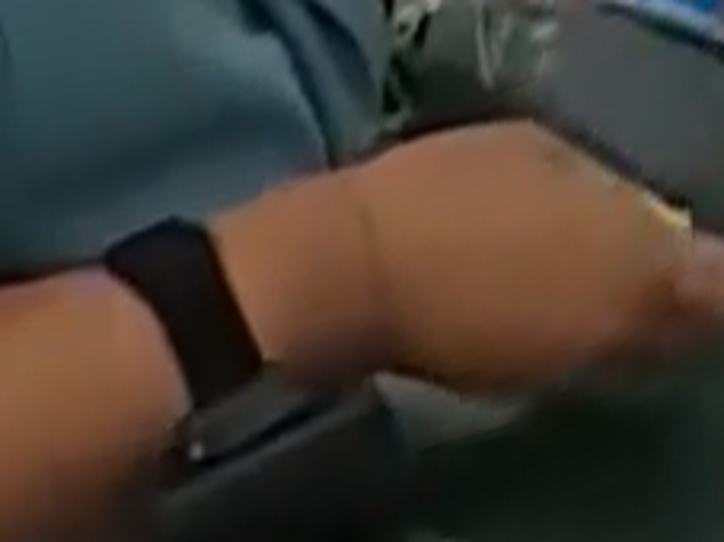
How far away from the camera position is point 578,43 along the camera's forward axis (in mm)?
1236

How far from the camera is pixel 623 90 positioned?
4.187ft

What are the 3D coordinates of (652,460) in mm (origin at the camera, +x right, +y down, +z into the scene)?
(97, 63, 754)

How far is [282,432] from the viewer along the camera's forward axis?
0.624 metres

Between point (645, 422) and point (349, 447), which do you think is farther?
point (645, 422)

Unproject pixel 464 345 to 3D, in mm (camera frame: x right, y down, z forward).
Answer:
(34, 25, 744)

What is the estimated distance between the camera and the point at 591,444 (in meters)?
0.747

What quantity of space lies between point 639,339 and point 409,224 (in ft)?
0.279

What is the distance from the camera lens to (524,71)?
1.245 meters

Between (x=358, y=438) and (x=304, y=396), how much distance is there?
0.065 ft

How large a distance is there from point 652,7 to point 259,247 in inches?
23.50

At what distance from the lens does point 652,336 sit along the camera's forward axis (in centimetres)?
72.5

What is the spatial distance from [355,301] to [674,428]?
118 mm

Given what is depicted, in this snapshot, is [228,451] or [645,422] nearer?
[228,451]

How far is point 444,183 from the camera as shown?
70.7 centimetres

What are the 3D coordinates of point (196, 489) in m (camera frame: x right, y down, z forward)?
(-0.044, 0.057, 0.595)

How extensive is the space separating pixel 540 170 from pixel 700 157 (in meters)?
0.633

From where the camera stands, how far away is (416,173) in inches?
27.46

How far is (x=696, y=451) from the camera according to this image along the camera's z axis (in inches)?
29.62

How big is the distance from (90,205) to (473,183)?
12.9 cm
